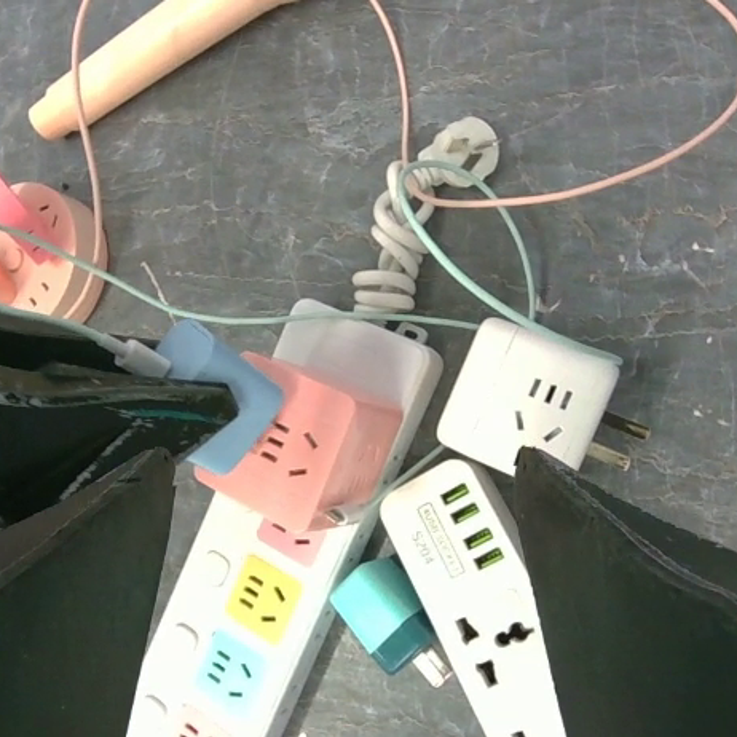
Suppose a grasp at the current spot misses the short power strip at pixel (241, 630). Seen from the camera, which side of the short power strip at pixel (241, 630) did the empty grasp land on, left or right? right
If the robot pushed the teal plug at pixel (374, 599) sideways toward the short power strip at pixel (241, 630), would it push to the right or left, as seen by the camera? left
